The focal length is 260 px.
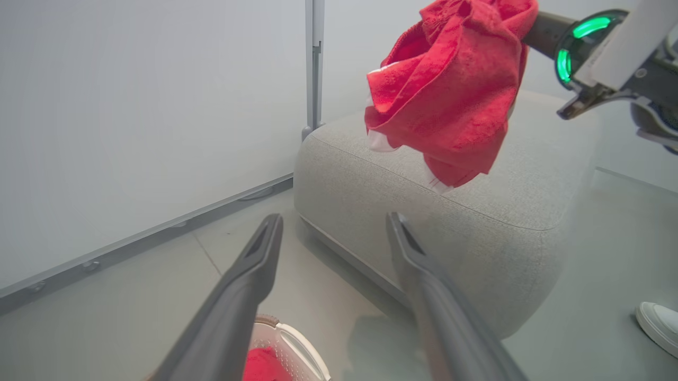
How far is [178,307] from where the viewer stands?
0.58m

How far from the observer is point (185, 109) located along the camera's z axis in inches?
24.65

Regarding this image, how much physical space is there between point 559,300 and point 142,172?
109.7cm

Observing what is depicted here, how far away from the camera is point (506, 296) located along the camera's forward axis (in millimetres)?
377

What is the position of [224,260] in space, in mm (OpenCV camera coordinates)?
(-318, 166, 711)

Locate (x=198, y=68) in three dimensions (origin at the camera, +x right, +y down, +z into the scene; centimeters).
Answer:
(-33.5, -31.7, 60.4)

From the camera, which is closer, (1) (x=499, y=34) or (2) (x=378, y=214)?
(1) (x=499, y=34)

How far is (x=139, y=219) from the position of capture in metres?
0.66

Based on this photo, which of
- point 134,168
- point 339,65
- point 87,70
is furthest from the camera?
point 339,65

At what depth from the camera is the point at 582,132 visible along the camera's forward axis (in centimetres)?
64.6

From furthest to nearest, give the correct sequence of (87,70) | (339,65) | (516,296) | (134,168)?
(339,65), (134,168), (87,70), (516,296)

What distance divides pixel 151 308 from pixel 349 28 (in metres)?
0.99

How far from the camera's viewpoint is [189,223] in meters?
0.83

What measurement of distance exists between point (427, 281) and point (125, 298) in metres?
0.78

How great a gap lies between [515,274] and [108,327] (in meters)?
0.79

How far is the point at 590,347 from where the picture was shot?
53.6cm

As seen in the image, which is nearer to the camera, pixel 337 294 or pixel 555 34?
pixel 555 34

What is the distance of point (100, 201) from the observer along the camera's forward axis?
57.7 cm

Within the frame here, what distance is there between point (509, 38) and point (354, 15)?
0.87 metres

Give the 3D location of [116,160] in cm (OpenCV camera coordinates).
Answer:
(-50.4, -9.3, 56.5)

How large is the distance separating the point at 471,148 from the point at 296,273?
603 millimetres

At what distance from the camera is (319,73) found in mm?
866

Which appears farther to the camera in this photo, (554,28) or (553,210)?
(553,210)
